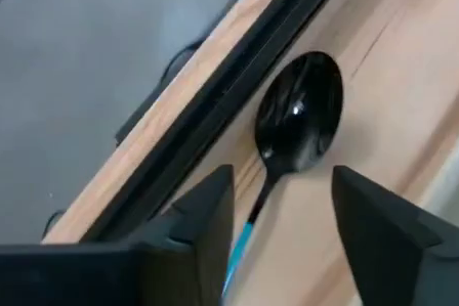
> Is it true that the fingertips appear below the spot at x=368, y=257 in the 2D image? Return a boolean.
False.
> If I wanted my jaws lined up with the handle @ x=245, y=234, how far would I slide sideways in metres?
0.019 m to the left.
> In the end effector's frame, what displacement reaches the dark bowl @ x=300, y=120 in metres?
You'd move 0.009 m to the right, 0.002 m up and 0.057 m forward.
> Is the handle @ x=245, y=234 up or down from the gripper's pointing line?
In gripper coordinates, pointing straight at the handle @ x=245, y=234 requires the gripper to move down.
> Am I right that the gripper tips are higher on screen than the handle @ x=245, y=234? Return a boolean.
True.
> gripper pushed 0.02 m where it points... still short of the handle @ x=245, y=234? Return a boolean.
true
